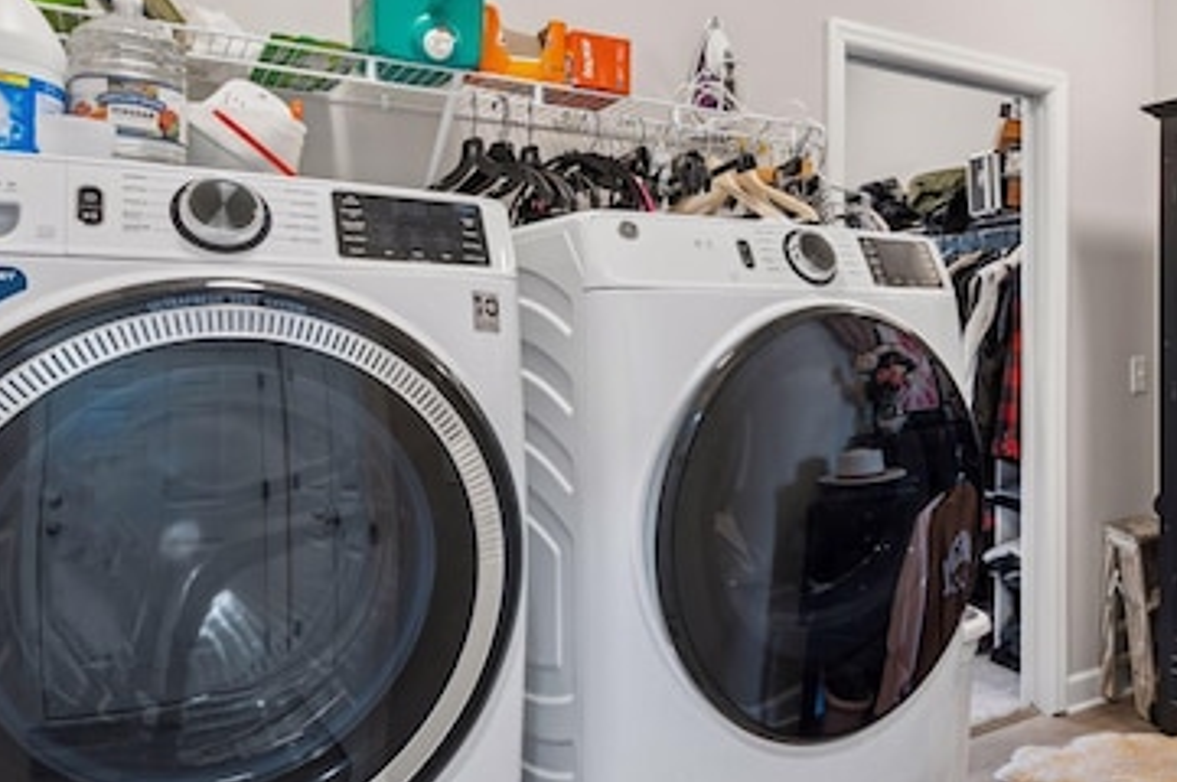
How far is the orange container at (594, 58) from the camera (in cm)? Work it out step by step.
Edge pixels: (564, 62), (632, 62)
Real size ≈ 13.1 cm
Size in pixels = 632 − 564 = 68 px
Focal length ≈ 930 px
Depth = focal length × real size ÷ size in pixels = 930 × 13.1 ÷ 68 = 179.2 cm
